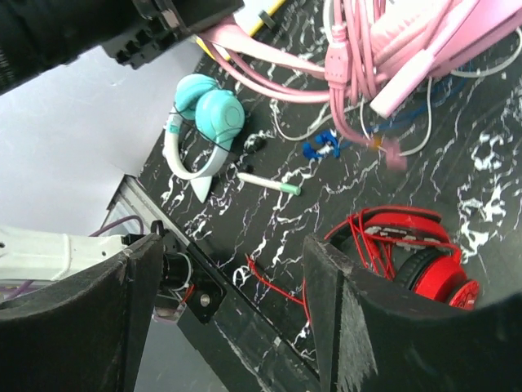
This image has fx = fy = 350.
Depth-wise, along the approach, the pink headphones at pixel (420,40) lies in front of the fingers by 9.1 cm.
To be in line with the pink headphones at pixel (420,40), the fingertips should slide 9.5 cm right.
